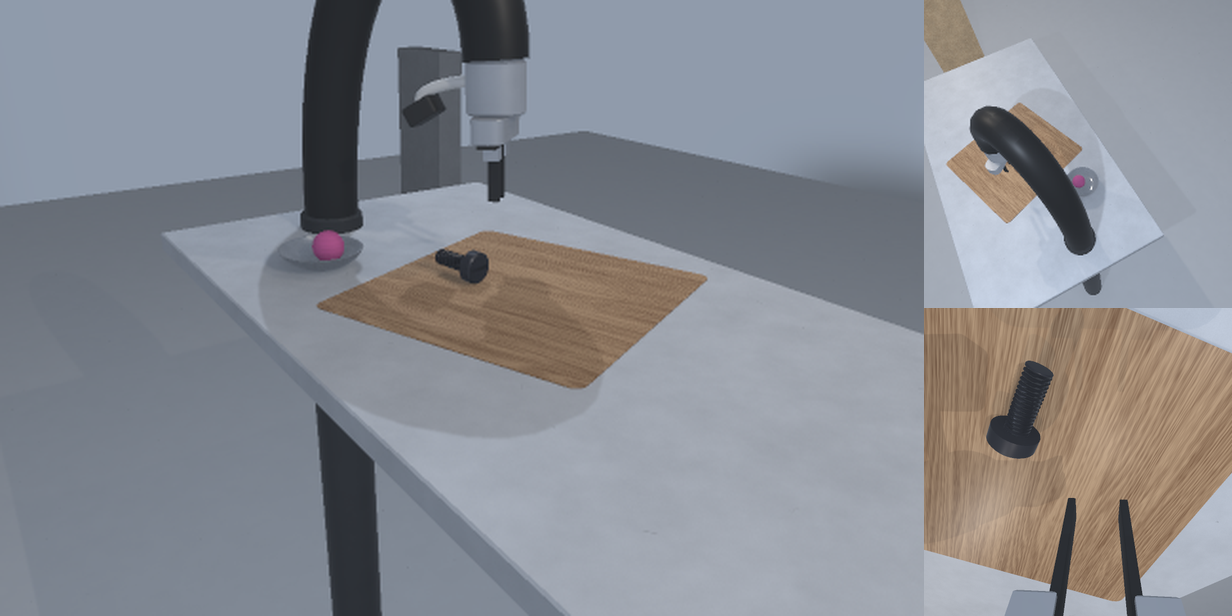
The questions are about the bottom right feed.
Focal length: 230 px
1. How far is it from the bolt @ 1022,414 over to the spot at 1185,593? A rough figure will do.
~31 centimeters
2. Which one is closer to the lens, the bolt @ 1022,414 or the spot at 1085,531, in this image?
The bolt @ 1022,414
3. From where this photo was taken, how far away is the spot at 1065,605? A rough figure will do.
~35 centimeters
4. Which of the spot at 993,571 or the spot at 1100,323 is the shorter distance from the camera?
The spot at 1100,323
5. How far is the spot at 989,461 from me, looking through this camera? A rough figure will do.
~22 centimeters
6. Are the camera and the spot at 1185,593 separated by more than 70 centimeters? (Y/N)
N
